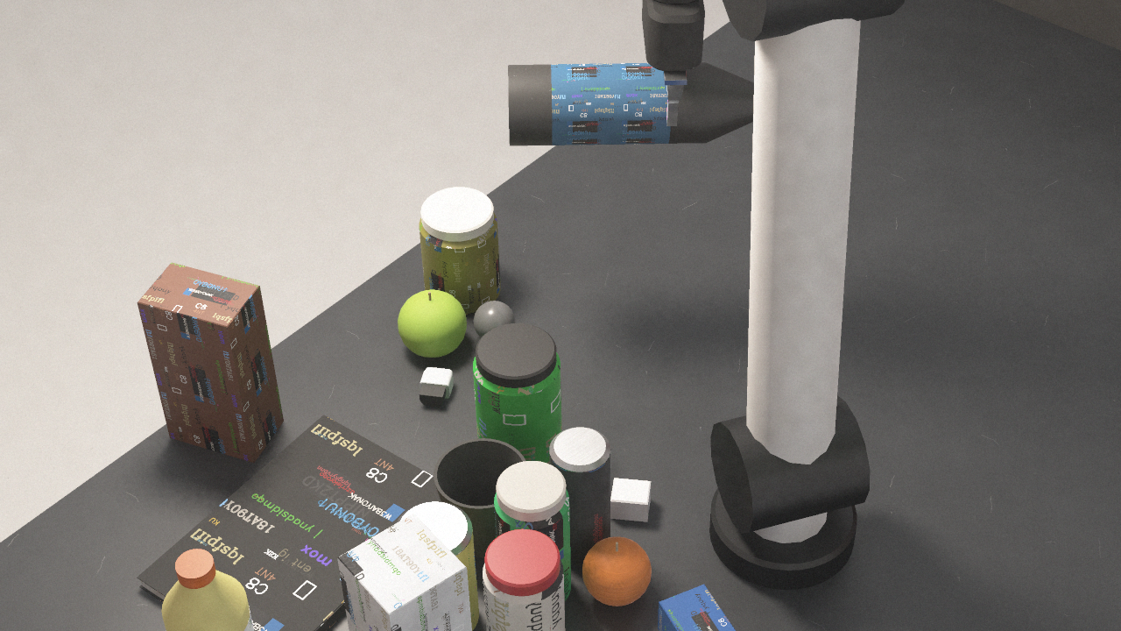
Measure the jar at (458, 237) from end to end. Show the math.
Actual span ≈ 12.4 cm
Edges: (456, 187), (462, 307)
Span in pixels = √((462 - 456)² + (307 - 187)²) = 120 px
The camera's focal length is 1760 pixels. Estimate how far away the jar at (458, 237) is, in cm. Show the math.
Distance from the camera = focal length × actual span / span in pixels = 1760 × 12.4 / 120 = 181.9 cm
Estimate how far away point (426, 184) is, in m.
3.04
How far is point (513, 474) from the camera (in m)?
1.49
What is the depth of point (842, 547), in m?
1.56
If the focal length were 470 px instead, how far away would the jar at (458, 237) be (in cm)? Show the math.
Distance from the camera = focal length × actual span / span in pixels = 470 × 12.4 / 120 = 48.6 cm
